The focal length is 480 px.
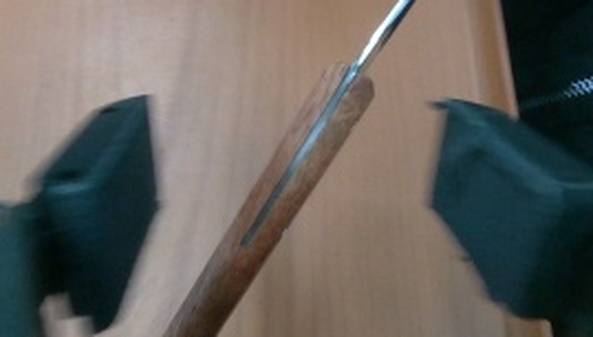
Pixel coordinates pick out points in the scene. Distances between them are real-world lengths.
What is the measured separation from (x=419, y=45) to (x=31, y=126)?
160 millimetres

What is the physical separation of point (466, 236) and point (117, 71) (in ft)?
0.501

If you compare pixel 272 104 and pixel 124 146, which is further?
pixel 272 104

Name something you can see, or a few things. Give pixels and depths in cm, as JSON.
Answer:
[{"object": "rounded brown wooden tray", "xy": [71, 12], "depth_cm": 20.0}, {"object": "wooden-handled metal utensil", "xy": [261, 243], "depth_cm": 9.7}]

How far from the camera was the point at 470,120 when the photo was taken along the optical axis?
9.7 cm

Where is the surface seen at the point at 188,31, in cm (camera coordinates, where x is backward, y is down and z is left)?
(-19.9, -5.7, 4.6)

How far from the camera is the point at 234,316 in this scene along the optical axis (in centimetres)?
16.7

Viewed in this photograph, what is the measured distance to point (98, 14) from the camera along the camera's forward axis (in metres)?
0.200

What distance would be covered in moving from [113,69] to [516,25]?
169 millimetres

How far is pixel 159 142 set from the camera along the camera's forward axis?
18.5 cm

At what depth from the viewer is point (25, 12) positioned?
0.199 m

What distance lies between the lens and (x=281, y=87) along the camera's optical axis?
7.61 inches

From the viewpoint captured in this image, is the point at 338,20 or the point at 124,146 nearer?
the point at 124,146

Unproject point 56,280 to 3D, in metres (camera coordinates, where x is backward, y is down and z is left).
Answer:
(-0.077, 0.019, 0.040)

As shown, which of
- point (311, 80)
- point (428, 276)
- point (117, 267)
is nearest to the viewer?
point (117, 267)

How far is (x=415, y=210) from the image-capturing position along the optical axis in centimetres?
18.1

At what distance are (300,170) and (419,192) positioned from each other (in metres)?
0.099

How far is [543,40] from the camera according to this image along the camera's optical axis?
199mm
